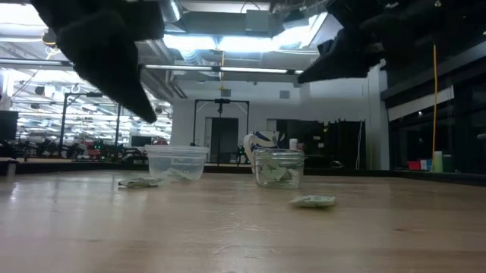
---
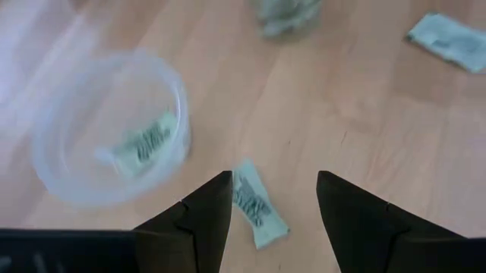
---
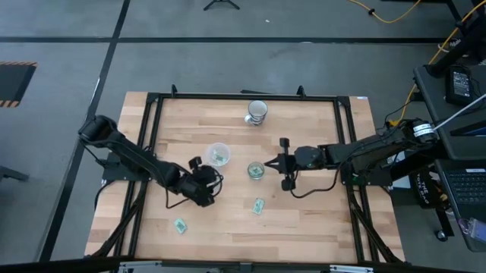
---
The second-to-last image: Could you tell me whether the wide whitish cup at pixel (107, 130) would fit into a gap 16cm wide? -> yes
